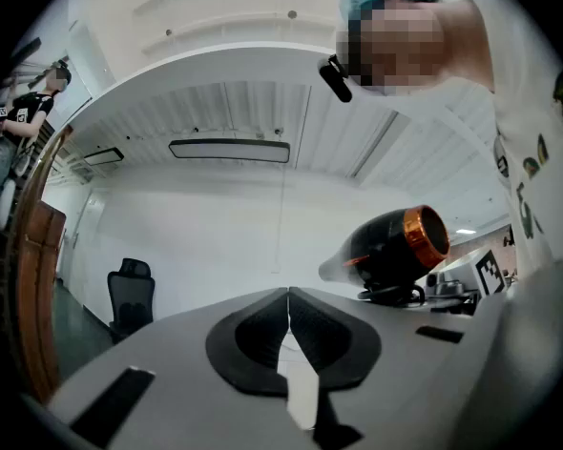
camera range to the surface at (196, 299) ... 120.2 centimeters
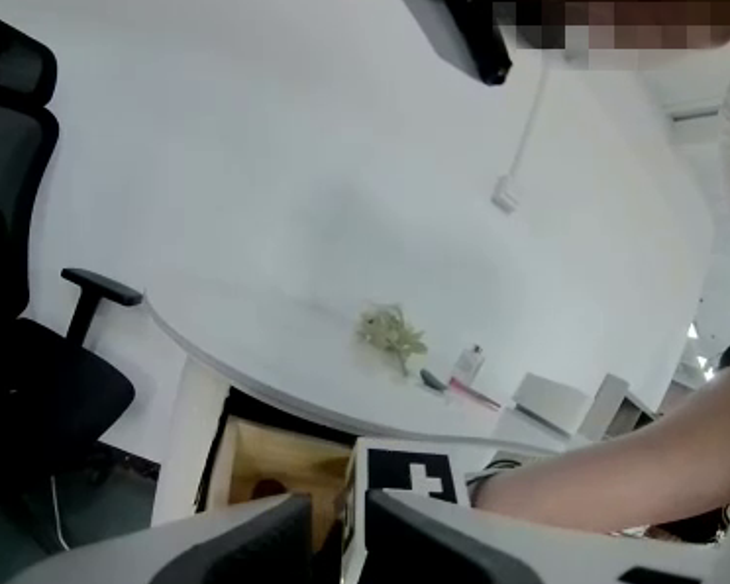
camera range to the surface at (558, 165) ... 98.8 centimeters
